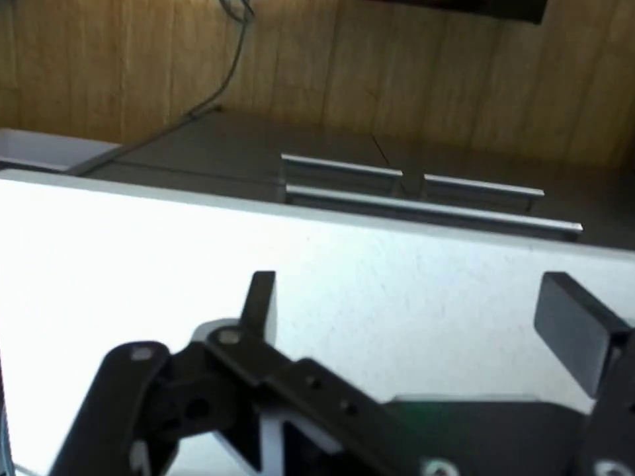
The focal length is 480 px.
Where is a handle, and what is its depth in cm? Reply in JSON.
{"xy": [571, 229], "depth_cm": 64.5}
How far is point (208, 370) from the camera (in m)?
0.111
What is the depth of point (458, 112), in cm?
162.2
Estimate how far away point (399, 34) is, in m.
1.534
